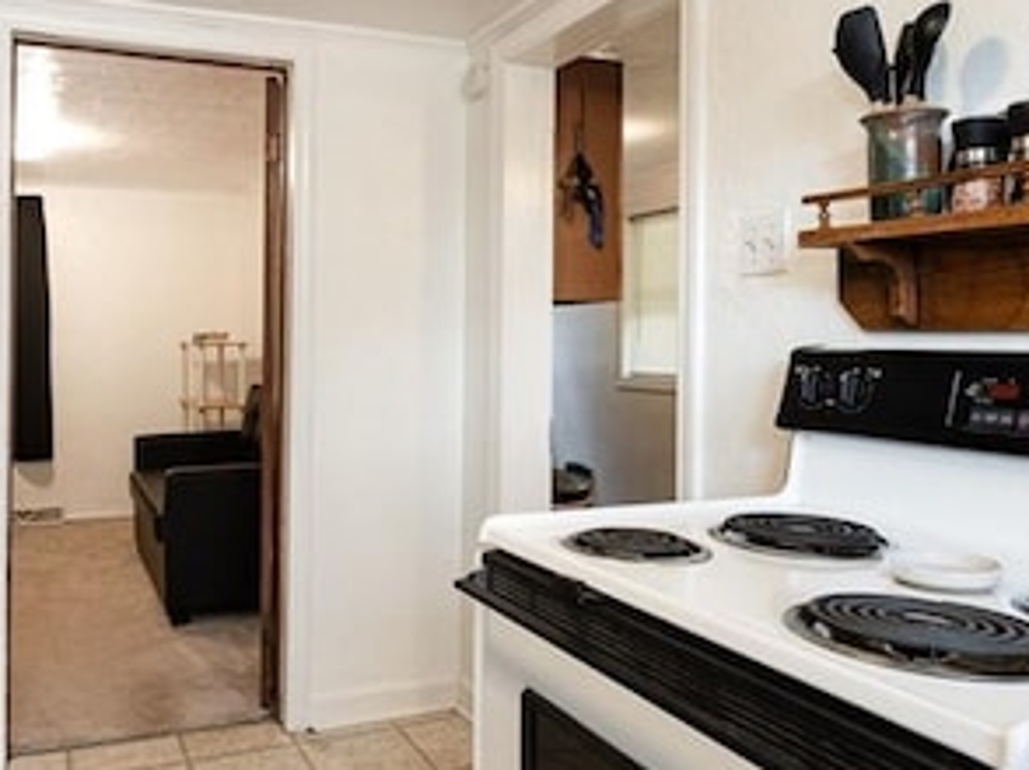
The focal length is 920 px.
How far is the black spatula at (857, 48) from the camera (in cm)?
146.0
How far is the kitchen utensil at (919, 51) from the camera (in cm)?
139.5
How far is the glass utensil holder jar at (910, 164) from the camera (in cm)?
137.9
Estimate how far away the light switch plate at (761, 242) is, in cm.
178.7
